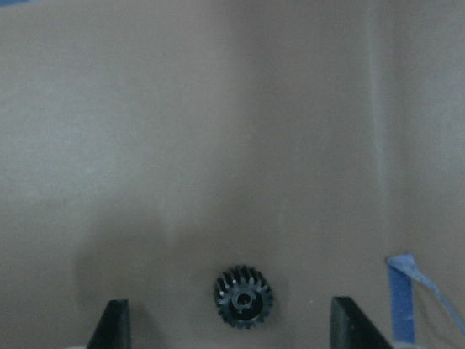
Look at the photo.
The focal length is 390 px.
<question>Let's figure out how wide the small dark bearing gear is. Answer in centimeters. Number only.</question>
<answer>2.2</answer>
<question>How much distance separates the camera from the small dark bearing gear? Answer in centimeters. Number only.</question>
<answer>15.4</answer>
